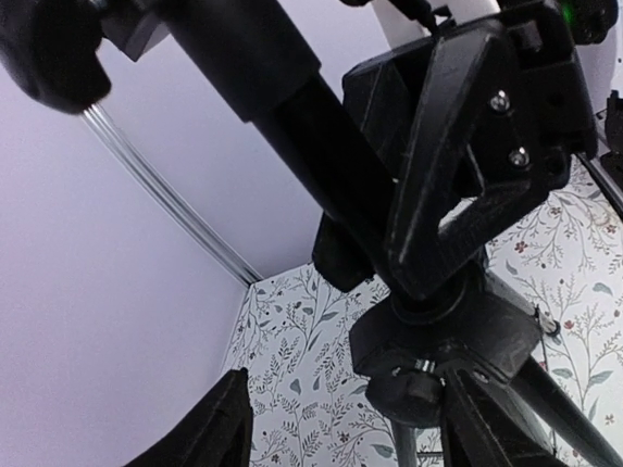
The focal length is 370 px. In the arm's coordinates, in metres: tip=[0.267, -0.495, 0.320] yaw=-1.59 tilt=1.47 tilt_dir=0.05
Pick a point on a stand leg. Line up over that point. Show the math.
Stand leg: at (405, 434)
Going straight down, the gripper lands at: (374, 408)
Error right in the picture: about -0.026 m (measured in the arm's xy plane; from this camera angle, the point appears right of the landing spot)
Error up in the picture: about 0.023 m (measured in the arm's xy plane; from this camera angle, the point appears below the landing spot)
Picture right, in the arm's axes = (cos(yaw), sin(yaw)) = (cos(-1.59), sin(-1.59)) = (-0.019, -1.000)
Picture up, in the arm's axes = (-sin(yaw), cos(yaw)) = (1.000, -0.019)
Move = error right * picture right + error up * picture up = -0.026 * (-0.019, -1.000) + 0.023 * (1.000, -0.019) = (0.023, 0.026) m
Target = tip + move = (0.267, -0.495) + (0.023, 0.026) = (0.290, -0.469) m
Length of the move = sqrt(0.023^2 + 0.026^2) = 0.035 m
Lined up already (within 0.02 m)? 0.035 >= 0.02, so no
